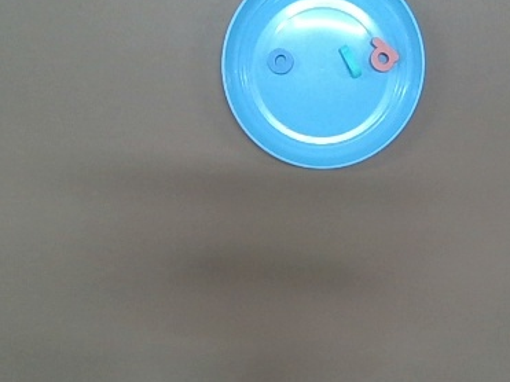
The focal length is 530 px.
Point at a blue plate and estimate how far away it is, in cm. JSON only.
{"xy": [314, 90], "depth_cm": 53.8}
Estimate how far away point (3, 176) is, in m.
0.554
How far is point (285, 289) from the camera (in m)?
0.602
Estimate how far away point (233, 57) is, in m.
0.516
